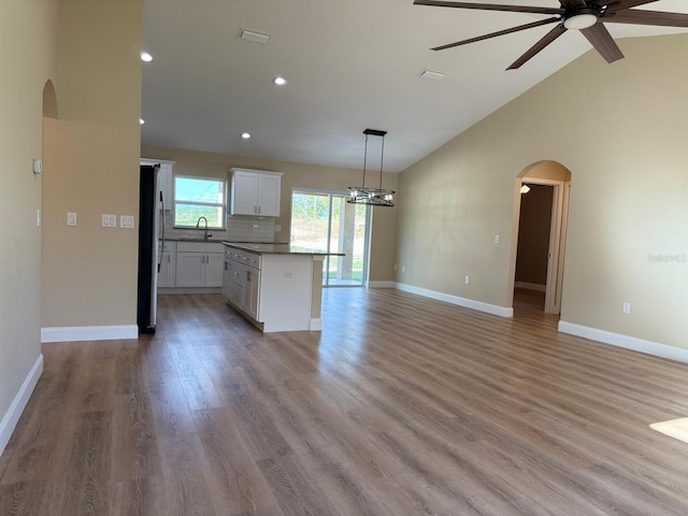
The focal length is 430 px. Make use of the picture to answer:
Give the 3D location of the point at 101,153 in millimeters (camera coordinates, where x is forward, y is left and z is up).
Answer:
(3951, 2234, 966)

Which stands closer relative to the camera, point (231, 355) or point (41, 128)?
point (41, 128)

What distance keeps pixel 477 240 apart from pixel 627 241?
2.37 meters

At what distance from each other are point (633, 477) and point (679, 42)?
451 centimetres

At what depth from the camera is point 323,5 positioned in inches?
160

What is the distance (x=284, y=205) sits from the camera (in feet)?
27.8

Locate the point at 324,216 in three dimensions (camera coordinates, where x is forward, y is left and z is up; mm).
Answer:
(8898, 413, 859)

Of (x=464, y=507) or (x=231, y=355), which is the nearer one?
(x=464, y=507)

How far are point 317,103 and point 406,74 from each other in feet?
4.59

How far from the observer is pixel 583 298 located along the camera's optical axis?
17.4 feet

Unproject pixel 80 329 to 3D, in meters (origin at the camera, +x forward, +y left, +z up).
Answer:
(4.00, 2.46, -0.67)

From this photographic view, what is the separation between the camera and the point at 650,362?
13.9 feet

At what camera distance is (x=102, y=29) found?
390 cm

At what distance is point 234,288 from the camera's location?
223 inches

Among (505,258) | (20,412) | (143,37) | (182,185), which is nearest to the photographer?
(20,412)

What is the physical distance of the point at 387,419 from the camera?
264cm

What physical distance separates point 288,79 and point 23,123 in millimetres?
3547

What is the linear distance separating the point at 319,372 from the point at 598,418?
6.48 ft

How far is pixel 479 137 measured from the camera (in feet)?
22.8

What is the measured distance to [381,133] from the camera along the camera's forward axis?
7238 mm

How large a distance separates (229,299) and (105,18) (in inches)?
138

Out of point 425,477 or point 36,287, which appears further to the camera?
point 36,287

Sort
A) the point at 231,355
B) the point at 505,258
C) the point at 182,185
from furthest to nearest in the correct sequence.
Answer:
the point at 182,185, the point at 505,258, the point at 231,355
